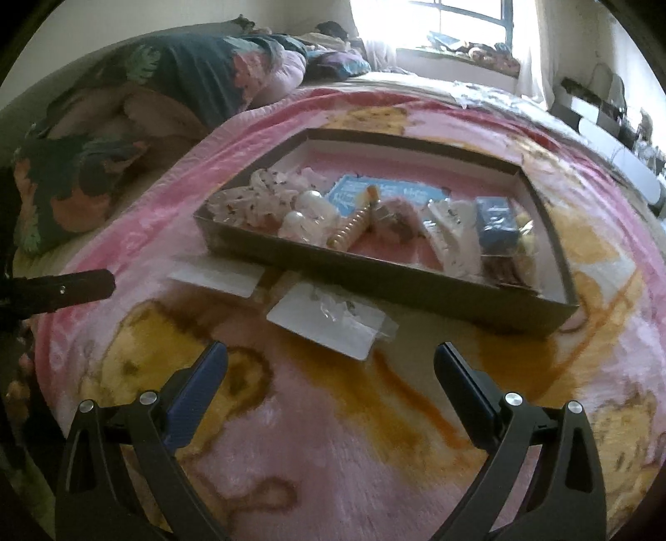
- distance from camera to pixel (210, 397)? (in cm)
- 8.8 cm
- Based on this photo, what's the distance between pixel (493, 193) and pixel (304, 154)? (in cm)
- 25.2 cm
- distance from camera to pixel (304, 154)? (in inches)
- 12.7 in
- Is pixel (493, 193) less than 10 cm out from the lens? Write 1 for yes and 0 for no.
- 0
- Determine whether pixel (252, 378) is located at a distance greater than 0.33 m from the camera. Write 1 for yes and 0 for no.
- 0
